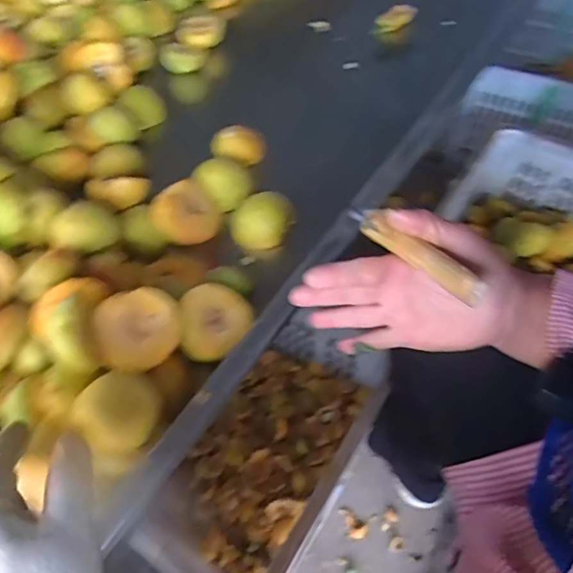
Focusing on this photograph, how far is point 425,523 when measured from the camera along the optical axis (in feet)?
2.515

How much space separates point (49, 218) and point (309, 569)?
611mm

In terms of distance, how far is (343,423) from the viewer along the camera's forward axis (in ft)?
2.394

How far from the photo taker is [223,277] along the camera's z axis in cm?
51.2

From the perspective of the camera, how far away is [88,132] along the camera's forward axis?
2.110ft

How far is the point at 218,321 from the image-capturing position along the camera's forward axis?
0.478 m

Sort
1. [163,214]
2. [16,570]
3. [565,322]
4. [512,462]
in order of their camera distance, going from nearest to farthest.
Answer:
[16,570] < [565,322] < [512,462] < [163,214]

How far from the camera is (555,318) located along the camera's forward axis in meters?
0.342

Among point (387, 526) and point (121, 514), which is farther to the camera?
point (387, 526)

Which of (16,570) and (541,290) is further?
(541,290)

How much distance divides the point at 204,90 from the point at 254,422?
1.769ft

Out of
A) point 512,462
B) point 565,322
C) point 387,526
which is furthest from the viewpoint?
point 387,526

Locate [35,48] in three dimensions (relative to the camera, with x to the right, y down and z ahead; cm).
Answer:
(-35.3, -33.5, 69.9)

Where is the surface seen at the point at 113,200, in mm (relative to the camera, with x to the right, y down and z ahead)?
(-196, -97, 560)

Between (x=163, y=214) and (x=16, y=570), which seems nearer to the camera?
(x=16, y=570)

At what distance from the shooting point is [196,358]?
466mm

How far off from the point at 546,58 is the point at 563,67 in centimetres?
4.7

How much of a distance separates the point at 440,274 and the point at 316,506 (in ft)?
1.099

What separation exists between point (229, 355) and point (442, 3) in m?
0.978

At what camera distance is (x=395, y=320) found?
1.285 feet

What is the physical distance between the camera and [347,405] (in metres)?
0.738

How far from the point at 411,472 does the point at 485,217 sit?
0.490 metres

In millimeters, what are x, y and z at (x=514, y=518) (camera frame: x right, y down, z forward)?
(165, 167, 359)
